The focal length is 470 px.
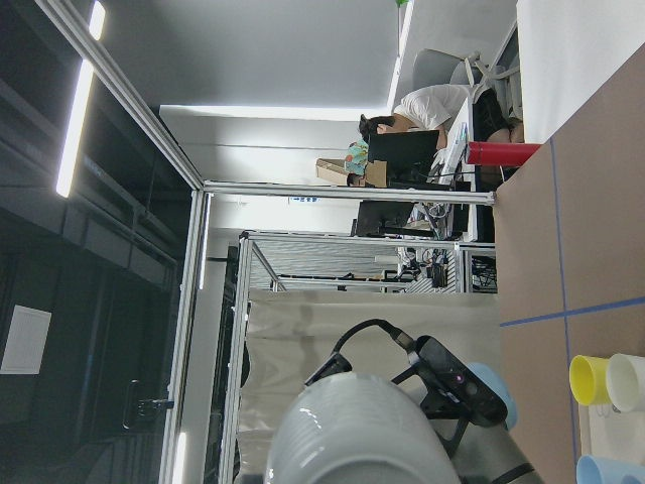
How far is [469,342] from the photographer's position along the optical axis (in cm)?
190.1

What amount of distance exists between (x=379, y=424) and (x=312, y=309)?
167.7 cm

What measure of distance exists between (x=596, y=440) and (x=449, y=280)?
1.292m

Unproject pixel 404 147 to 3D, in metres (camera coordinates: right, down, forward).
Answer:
(0.385, -0.442, 2.218)

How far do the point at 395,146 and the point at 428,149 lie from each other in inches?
6.34

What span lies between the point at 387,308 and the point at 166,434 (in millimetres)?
1004

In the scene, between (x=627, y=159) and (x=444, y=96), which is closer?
(x=627, y=159)

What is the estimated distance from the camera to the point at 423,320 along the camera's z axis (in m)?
1.935

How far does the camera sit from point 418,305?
195.2 cm

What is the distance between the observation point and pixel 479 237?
2019mm

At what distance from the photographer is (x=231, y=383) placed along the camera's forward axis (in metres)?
1.882

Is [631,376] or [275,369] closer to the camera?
[631,376]

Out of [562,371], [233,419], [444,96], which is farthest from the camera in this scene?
[444,96]

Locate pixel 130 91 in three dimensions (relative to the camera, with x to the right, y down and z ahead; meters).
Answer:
(-0.386, -0.298, 0.931)

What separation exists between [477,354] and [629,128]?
4.249 ft

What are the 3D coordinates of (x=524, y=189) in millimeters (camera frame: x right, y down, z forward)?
(519, -133, 1205)

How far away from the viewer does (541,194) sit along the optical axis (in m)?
1.100

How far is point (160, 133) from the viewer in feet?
3.582

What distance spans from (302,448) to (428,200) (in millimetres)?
1205

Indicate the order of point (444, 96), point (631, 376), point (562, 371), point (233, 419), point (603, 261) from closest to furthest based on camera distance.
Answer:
point (631, 376)
point (603, 261)
point (562, 371)
point (233, 419)
point (444, 96)

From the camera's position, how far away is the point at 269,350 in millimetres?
1934

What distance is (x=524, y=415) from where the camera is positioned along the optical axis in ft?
3.764

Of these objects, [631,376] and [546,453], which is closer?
[631,376]
